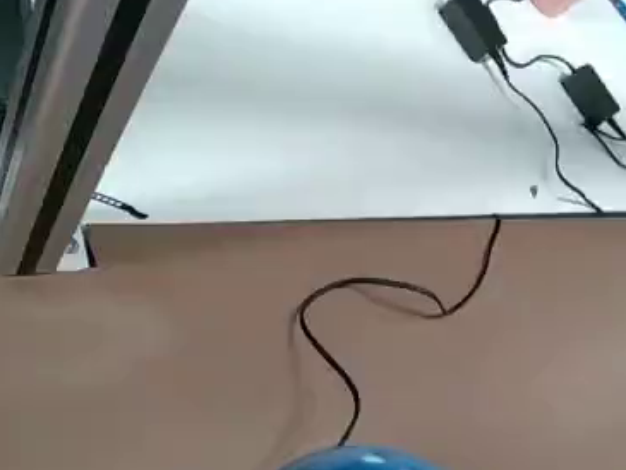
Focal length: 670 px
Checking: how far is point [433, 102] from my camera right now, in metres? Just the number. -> 0.775
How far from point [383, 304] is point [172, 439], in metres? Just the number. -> 0.224
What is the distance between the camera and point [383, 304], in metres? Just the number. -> 0.584
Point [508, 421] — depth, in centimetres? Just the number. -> 58.7
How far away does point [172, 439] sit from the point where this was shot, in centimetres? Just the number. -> 43.8
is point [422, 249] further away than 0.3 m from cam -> yes
